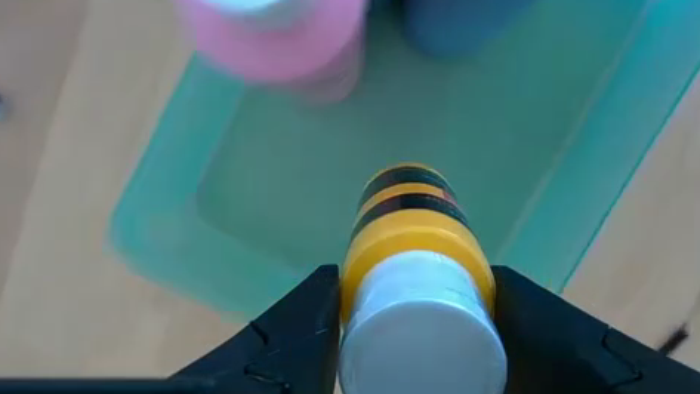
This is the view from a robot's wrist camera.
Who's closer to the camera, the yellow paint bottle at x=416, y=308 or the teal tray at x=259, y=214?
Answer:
The yellow paint bottle sits closer.
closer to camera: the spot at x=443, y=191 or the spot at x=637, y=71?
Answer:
Going with the spot at x=443, y=191.
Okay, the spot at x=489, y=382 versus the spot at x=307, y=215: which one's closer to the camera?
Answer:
Looks like the spot at x=489, y=382.
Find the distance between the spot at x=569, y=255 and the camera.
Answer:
Estimated at 10.5 in.
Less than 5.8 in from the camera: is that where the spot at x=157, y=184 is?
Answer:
No
